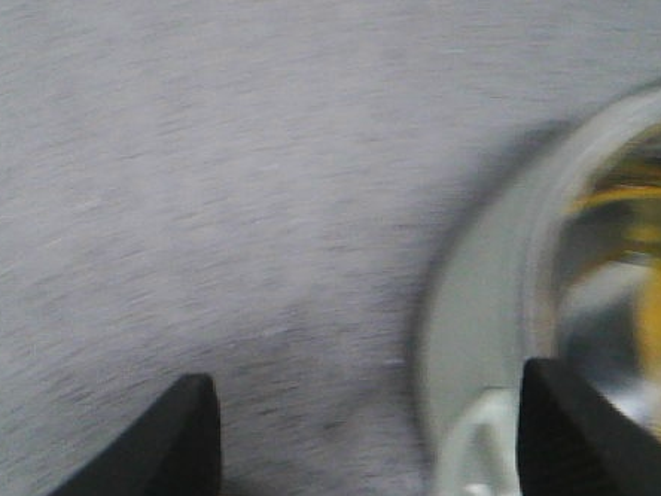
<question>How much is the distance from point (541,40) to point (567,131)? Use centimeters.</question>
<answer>6.1 cm</answer>
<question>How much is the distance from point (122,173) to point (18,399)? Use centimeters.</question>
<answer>11.5 cm</answer>
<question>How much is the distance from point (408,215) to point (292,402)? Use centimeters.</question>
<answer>11.4 cm</answer>
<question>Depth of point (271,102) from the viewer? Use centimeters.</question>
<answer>39.6 cm</answer>
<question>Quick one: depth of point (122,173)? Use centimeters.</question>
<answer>37.1 cm</answer>
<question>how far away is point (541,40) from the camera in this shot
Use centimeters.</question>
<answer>43.3 cm</answer>
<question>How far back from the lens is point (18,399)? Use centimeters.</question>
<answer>33.3 cm</answer>
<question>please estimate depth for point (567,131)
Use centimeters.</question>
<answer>41.5 cm</answer>
